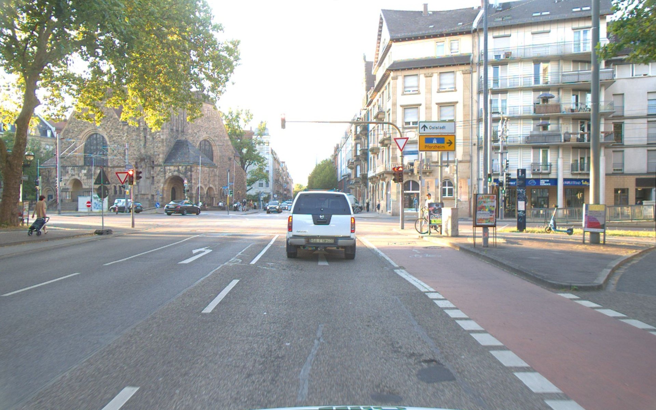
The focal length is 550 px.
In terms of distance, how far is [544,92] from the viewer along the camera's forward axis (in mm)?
55485

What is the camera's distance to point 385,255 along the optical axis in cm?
1623

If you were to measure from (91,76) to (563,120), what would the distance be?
144ft

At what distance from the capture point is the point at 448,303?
8350 millimetres

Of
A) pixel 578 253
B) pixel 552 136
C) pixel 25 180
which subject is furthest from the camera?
pixel 552 136

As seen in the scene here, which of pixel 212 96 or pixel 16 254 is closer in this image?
pixel 16 254

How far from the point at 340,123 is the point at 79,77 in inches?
644

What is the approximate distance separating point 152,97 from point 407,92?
34.5 meters

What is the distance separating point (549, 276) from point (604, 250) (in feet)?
22.7

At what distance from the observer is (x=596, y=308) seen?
8093mm

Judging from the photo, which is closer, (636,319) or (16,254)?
(636,319)

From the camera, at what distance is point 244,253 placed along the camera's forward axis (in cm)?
1598

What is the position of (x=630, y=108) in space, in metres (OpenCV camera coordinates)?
(30.19, -8.98, 55.97)

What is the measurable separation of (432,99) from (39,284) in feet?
173

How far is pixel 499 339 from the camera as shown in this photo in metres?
6.15

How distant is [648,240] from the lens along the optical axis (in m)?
20.7

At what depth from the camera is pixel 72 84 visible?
3332cm

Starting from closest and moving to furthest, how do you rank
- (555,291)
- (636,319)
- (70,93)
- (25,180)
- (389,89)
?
1. (636,319)
2. (555,291)
3. (25,180)
4. (70,93)
5. (389,89)

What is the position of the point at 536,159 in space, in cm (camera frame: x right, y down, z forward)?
(2046, -403, 5557)

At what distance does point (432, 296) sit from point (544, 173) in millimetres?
50688

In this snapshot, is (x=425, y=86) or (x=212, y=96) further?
(x=425, y=86)

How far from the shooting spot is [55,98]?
34556mm

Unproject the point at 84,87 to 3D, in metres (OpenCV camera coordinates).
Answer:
(-14.98, -6.56, 33.27)
